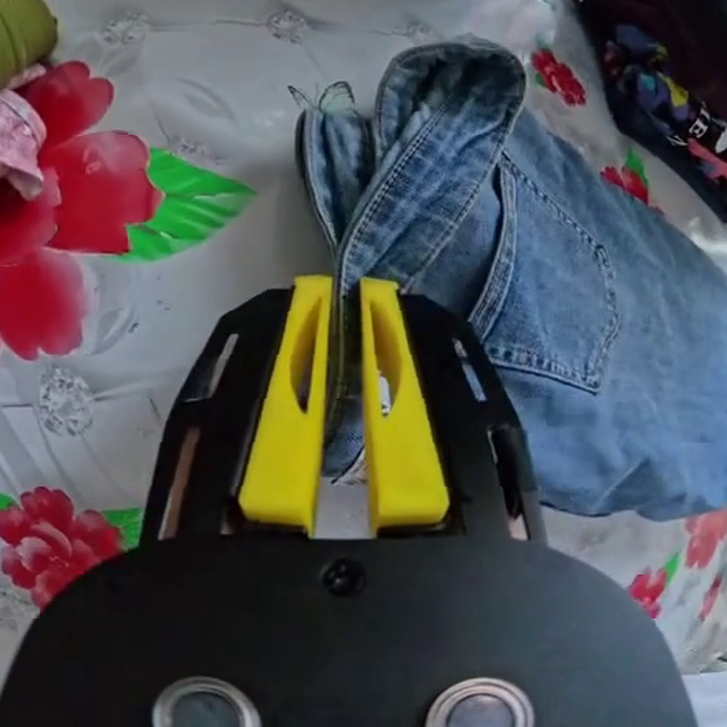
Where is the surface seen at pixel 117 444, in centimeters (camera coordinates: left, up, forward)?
(11.6, -4.4, 16.4)

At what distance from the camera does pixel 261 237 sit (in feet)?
0.612

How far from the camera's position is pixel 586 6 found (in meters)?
0.310

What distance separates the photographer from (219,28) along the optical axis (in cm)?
17.2

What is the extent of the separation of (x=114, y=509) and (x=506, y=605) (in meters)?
0.184

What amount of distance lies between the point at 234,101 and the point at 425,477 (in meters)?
0.217

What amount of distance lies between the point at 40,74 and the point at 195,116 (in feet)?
0.355

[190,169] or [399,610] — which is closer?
[399,610]

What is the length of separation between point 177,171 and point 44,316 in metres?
0.102

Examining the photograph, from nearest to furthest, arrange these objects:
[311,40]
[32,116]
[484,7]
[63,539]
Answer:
[32,116] < [63,539] < [311,40] < [484,7]

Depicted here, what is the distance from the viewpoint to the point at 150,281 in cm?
16.8

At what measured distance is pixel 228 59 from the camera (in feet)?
0.577

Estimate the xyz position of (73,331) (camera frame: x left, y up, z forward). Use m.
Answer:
(0.139, 0.009, 0.155)

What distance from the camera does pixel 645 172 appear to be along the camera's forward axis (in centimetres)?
32.9

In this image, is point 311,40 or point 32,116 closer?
point 32,116

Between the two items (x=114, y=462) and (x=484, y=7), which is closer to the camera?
(x=114, y=462)

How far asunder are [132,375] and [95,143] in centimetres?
12.5

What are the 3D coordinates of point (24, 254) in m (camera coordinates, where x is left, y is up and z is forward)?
(0.170, 0.044, 0.143)

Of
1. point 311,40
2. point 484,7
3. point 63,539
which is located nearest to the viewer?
point 63,539

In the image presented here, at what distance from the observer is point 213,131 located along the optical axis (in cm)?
17.5

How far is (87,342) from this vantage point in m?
0.158

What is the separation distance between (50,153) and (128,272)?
85mm

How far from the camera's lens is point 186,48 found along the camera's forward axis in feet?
0.544
